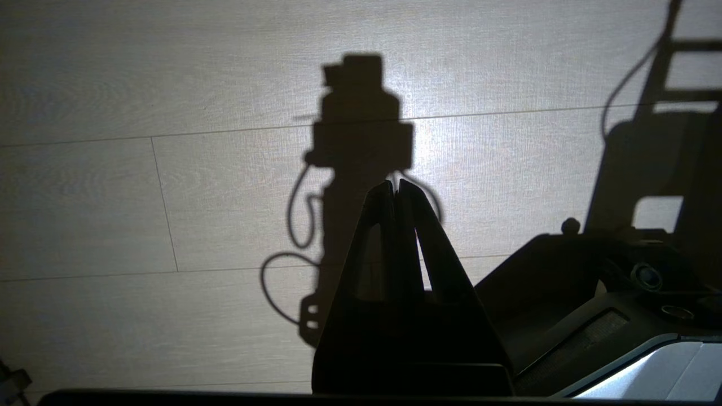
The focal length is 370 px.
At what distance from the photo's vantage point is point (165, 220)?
0.522 meters

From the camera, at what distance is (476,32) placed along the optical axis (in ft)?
1.488

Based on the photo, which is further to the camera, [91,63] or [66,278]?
[66,278]

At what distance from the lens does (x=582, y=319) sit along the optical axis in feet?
1.130

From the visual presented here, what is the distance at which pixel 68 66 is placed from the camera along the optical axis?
1.561ft

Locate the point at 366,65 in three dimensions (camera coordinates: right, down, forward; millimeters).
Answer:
(5, -179, 466)

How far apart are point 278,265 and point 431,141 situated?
0.909 feet

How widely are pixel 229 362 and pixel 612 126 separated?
2.133 feet

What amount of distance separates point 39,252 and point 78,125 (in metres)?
0.212

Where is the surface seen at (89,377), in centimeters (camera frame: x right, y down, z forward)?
(-45.0, 28.3, 59.9)

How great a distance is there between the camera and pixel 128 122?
49.0cm

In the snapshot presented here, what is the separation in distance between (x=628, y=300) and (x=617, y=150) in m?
0.244

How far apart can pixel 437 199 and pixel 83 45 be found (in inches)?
19.86

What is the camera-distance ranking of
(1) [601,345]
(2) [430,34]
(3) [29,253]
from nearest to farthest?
(1) [601,345] < (2) [430,34] < (3) [29,253]

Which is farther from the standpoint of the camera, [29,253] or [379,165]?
[29,253]

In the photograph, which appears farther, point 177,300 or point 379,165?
point 177,300

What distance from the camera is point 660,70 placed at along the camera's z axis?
45.9cm

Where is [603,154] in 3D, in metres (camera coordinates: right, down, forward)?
(0.320, -0.068, 0.485)

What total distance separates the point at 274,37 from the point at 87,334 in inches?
21.38

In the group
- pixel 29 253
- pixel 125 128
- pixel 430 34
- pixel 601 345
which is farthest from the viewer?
pixel 29 253

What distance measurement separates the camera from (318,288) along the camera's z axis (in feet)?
1.772

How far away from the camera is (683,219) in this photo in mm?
502

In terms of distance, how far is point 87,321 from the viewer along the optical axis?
57.2cm
